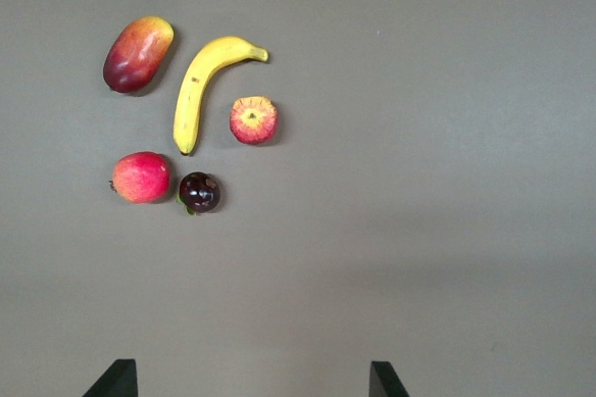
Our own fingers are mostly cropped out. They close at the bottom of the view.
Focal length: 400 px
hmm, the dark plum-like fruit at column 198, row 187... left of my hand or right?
Left.
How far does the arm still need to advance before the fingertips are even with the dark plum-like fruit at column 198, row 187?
Roughly 41.2 centimeters.
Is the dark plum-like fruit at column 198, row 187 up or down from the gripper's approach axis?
Up.
